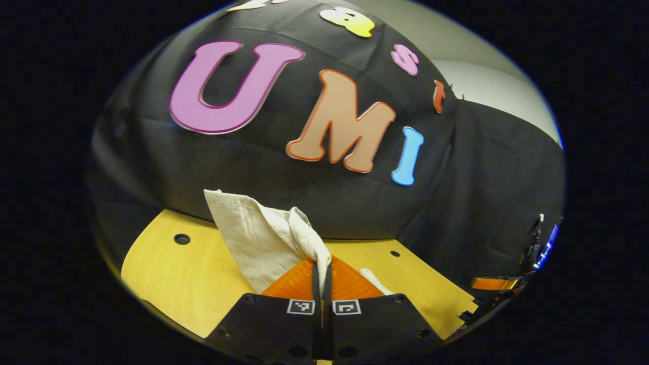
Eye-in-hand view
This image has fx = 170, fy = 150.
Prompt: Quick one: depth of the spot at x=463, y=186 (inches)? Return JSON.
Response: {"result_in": 28.0}

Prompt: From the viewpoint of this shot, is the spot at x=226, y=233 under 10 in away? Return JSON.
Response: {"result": true}

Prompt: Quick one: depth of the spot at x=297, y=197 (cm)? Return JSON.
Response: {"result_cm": 46.7}

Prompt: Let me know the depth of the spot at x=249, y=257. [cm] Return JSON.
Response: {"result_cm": 16.9}

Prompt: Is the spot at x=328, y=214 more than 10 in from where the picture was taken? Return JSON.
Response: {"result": true}

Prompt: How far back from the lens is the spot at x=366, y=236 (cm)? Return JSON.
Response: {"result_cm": 62.8}

